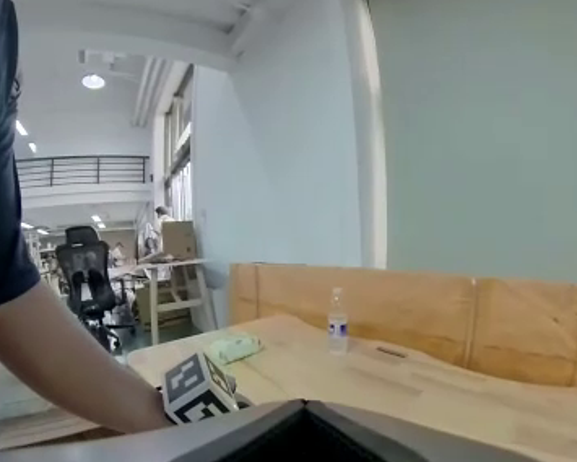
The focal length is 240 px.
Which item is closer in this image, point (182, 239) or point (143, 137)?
point (182, 239)

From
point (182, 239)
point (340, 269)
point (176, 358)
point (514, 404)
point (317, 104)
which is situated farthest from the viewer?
point (182, 239)

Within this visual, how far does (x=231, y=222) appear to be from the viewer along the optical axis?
2.061 meters

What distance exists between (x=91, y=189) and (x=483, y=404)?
25.438 ft

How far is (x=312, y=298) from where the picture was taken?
1.155m

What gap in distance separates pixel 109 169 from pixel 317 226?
22.626 feet

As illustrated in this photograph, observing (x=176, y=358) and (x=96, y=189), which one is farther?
(x=96, y=189)

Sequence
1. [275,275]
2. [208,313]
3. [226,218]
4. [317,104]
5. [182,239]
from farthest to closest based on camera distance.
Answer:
[182,239] → [226,218] → [208,313] → [275,275] → [317,104]

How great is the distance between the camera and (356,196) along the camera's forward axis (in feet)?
3.424

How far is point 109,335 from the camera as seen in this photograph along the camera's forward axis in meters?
2.322

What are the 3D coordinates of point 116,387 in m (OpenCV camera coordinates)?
(-0.197, 0.162, 0.209)

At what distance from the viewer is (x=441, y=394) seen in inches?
17.52

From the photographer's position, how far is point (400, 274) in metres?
0.804

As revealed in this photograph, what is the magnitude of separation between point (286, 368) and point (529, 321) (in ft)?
2.420

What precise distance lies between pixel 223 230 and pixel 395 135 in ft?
5.249

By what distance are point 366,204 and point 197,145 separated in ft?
8.129

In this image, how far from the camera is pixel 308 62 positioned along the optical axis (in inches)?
52.28

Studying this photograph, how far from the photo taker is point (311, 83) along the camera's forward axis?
1.303 m

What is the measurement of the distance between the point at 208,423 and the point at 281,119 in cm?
163.0

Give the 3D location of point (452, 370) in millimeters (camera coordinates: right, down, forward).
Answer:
(479, 389, 544)

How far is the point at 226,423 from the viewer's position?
0.073m

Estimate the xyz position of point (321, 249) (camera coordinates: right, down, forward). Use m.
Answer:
(0.161, 0.090, 1.213)

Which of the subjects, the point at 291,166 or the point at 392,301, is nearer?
the point at 392,301
